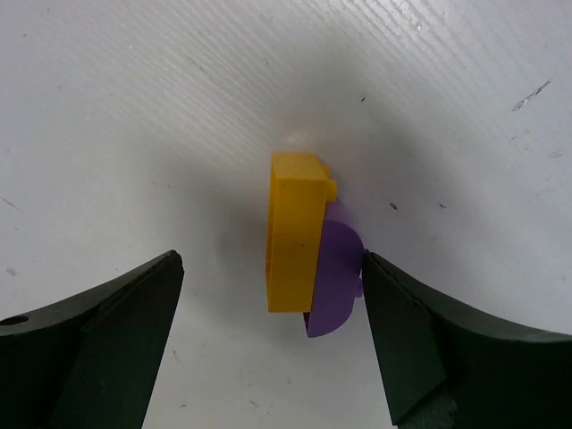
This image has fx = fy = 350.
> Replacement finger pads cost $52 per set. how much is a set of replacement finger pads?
A set costs $52.
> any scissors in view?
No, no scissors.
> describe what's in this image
A yellow brick and a rounded purple brick sit against each other on a scuffed whitish surface, with two black gripper fingers reaching in from the bottom.
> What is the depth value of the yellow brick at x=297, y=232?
0.140 m
